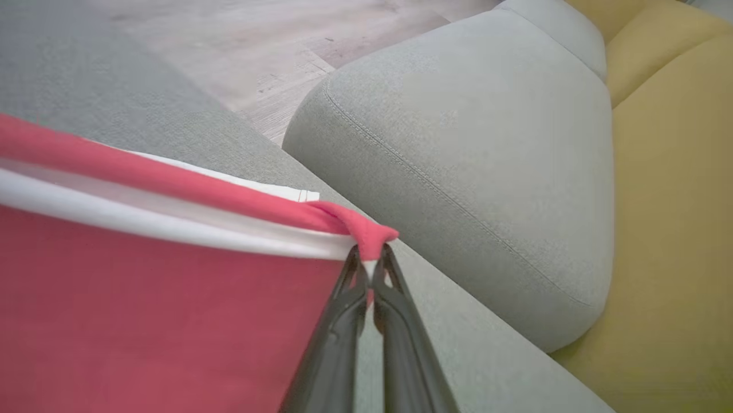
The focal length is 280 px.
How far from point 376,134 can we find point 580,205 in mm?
348

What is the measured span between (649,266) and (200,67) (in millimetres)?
1144

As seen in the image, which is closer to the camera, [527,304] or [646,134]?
[527,304]

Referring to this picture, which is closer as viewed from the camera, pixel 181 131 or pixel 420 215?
pixel 181 131

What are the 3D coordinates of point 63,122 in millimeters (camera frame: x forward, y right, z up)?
(198, -226, 80)

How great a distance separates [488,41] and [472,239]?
1.865ft

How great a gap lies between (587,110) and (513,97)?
0.299 meters

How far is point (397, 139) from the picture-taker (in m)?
0.395

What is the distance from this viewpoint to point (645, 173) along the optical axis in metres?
0.580

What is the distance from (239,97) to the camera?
0.811 metres

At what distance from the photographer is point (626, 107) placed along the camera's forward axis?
895 mm

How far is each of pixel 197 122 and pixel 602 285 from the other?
54.3 cm

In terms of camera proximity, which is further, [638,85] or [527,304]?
[638,85]

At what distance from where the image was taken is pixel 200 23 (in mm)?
915

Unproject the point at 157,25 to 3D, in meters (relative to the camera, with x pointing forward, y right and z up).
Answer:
(0.851, -0.658, 0.641)

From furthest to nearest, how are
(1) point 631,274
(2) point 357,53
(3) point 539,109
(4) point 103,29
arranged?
(2) point 357,53
(3) point 539,109
(1) point 631,274
(4) point 103,29

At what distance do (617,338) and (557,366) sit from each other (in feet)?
0.652

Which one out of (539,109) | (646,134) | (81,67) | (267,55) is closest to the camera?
(81,67)

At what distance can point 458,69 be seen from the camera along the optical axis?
524mm

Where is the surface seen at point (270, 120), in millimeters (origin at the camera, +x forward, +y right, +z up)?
(809, -278, 315)

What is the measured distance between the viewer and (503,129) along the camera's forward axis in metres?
0.461

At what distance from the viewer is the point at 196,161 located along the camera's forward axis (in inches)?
8.86

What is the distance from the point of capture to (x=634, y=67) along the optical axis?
3.293 feet
